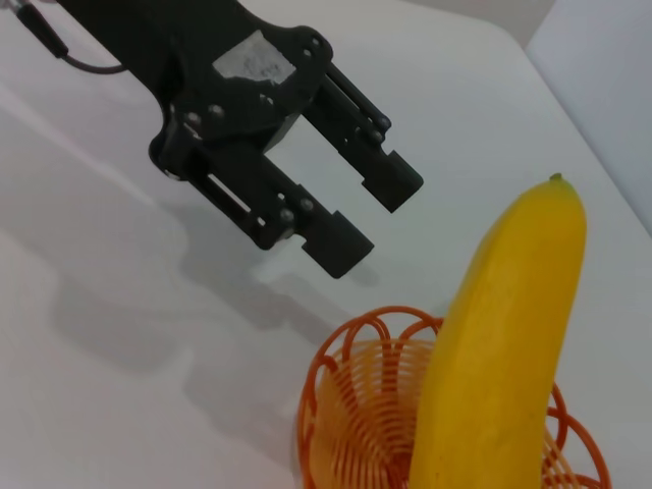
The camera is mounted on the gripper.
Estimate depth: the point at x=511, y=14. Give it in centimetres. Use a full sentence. From the lens, the point at x=511, y=14 is about 64.2 cm away.
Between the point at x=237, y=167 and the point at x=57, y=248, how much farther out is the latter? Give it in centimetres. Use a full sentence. The point at x=57, y=248 sits deeper in the scene than the point at x=237, y=167, by 9.1 cm.
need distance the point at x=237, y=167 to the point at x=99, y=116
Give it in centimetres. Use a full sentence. The distance separating the point at x=237, y=167 and the point at x=99, y=116 is roughly 19.0 cm.
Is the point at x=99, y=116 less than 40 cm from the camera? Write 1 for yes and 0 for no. 1
